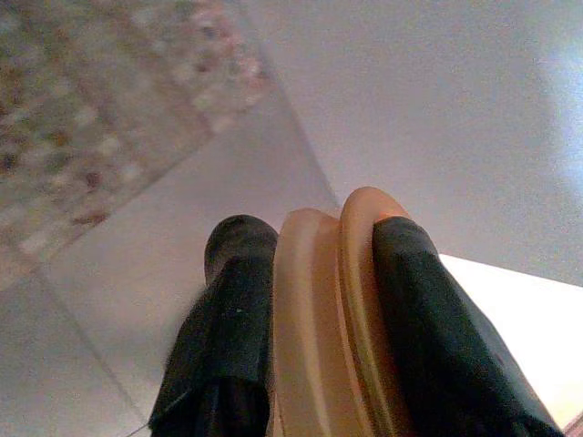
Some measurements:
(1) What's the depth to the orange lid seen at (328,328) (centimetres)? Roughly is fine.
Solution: 7
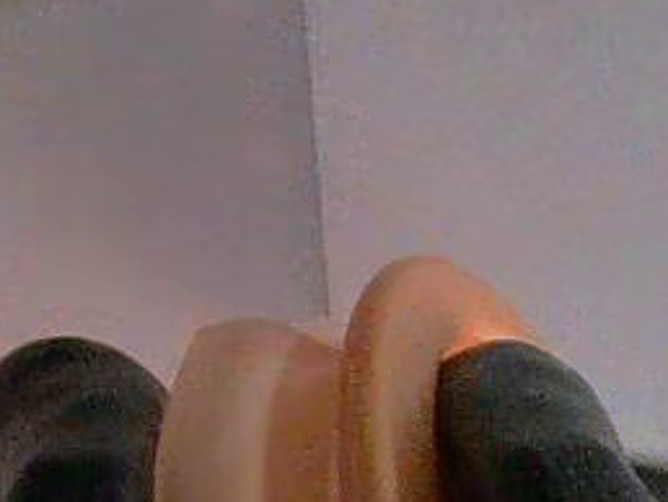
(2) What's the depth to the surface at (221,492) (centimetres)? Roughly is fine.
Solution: 7
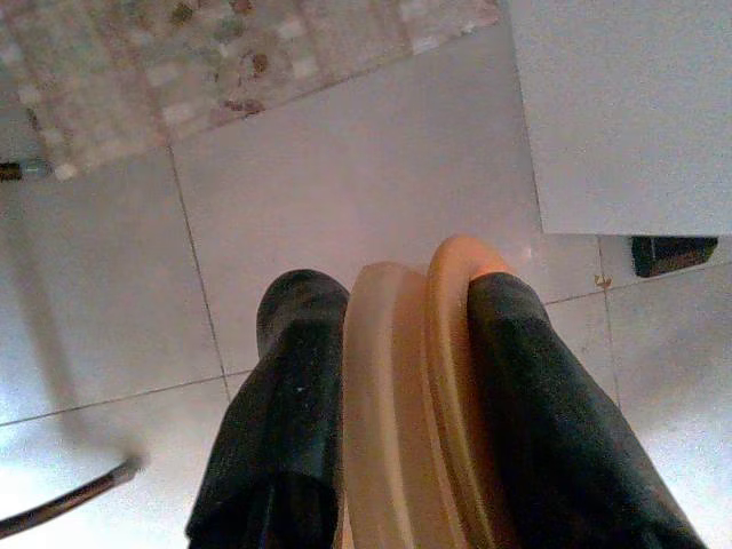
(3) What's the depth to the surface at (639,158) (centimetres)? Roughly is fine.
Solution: 47
